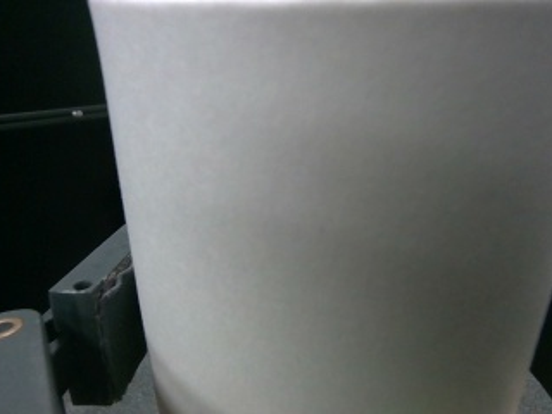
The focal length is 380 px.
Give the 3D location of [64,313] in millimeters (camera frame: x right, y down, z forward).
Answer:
(-36, 18, 65)

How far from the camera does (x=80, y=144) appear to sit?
3.974 feet

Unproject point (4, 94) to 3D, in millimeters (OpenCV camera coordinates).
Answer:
(-748, -312, 1057)

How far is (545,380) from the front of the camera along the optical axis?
0.242 feet

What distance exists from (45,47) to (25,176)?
0.38 m

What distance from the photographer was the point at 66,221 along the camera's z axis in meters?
1.24

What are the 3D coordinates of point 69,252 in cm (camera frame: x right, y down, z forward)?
(-68.2, 15.2, 126.7)

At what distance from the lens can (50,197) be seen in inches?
47.02

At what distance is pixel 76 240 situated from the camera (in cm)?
127.5

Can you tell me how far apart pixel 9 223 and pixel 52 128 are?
0.31 m

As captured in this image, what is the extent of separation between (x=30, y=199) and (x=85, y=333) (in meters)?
1.30

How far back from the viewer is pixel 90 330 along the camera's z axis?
6.6 cm

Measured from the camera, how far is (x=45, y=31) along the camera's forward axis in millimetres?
1092

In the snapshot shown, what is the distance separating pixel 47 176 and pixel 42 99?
23.1 cm

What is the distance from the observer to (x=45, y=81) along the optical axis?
1116 millimetres

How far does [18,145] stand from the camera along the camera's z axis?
1.10 m
